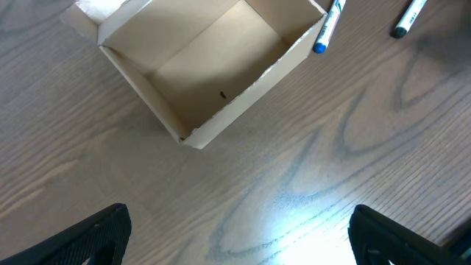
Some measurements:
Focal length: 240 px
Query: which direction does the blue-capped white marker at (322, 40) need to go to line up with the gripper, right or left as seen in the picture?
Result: left
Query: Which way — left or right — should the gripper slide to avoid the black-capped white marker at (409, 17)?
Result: left
